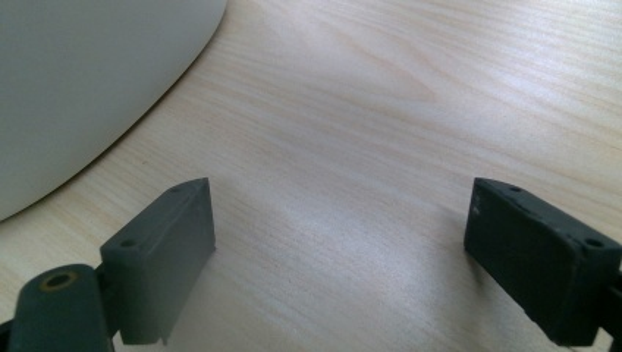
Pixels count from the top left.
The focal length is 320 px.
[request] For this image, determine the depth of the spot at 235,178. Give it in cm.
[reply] 11.9 centimetres.
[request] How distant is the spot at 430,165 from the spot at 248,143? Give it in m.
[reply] 0.070 metres.
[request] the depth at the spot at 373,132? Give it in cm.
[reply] 12.7 centimetres.
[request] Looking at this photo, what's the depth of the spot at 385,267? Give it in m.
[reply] 0.103 metres.
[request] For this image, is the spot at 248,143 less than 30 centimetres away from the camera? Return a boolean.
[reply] True
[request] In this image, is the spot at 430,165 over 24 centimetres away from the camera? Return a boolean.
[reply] False
